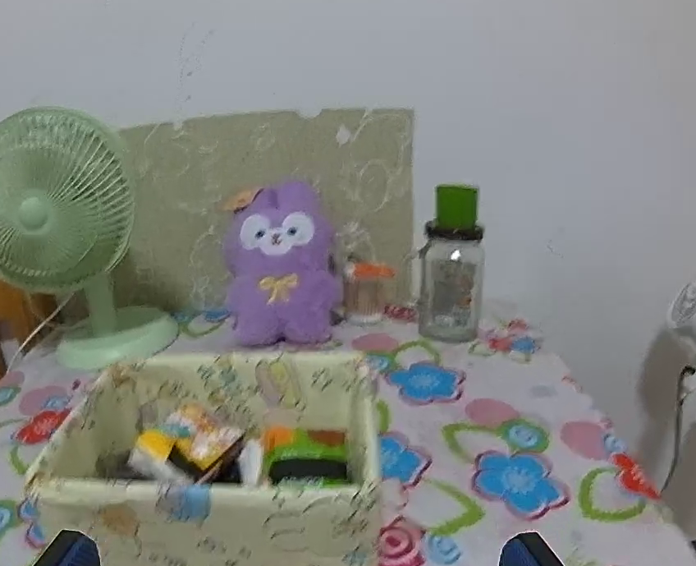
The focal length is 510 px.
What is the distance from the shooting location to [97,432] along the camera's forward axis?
303 millimetres

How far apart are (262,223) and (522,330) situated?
365 mm

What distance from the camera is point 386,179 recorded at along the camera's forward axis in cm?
69.5

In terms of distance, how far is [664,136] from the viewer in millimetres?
677

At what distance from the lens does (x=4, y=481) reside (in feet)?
1.139

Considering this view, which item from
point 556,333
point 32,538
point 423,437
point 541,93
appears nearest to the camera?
point 32,538

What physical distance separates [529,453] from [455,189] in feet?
1.012

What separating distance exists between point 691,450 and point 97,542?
111.4cm

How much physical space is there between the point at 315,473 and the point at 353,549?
2.17 inches

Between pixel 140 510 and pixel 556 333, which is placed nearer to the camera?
pixel 140 510

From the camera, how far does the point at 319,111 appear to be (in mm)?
664

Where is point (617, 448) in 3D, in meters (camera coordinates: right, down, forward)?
(0.251, 0.136, 0.398)

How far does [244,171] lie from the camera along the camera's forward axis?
685 millimetres

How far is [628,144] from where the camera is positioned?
0.683 m

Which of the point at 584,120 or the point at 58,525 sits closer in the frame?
the point at 58,525

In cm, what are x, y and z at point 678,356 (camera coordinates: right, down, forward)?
(61.7, 9.9, 79.0)

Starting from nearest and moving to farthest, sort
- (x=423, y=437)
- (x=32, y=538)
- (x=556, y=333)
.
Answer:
(x=32, y=538), (x=423, y=437), (x=556, y=333)

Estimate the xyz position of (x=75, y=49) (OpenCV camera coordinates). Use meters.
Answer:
(-0.374, -0.365, 0.608)

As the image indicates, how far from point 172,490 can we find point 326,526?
77mm

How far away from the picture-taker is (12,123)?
1.410 ft

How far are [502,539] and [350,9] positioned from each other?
2.102ft

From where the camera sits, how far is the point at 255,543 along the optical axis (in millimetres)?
225

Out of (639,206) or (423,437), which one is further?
(639,206)
